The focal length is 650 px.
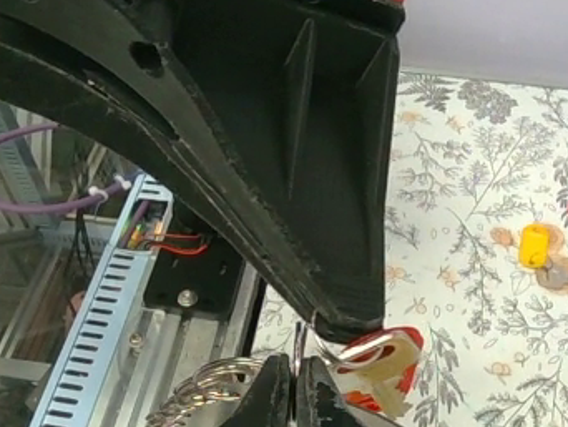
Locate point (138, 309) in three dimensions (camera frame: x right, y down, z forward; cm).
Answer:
(-11.3, 7.5, 50.5)

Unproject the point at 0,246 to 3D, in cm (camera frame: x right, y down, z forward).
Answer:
(-23.8, 2.9, 55.2)

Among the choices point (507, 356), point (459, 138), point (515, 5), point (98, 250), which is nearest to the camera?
point (507, 356)

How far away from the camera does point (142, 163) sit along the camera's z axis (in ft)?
0.585

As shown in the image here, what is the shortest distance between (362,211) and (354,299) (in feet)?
0.084

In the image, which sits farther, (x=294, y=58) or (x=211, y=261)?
(x=211, y=261)

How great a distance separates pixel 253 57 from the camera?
0.177 metres

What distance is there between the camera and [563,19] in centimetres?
69.9

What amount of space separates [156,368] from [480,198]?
315 millimetres

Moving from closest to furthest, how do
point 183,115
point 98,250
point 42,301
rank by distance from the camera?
point 183,115
point 42,301
point 98,250

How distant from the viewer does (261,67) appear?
0.177 metres

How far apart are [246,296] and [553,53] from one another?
0.459 m

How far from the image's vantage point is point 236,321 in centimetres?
49.6

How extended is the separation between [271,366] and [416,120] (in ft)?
1.792

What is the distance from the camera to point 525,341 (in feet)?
1.572

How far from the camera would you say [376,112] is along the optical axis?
0.175 meters

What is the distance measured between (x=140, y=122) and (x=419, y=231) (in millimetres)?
415

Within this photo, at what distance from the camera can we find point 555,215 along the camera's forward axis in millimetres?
563

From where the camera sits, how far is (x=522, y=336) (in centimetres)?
48.3

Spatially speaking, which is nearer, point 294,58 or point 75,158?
point 294,58

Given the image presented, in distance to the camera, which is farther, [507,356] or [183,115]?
[507,356]

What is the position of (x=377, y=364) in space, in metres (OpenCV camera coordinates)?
(0.023, 0.037, 0.155)

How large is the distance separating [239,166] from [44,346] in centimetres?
38.9
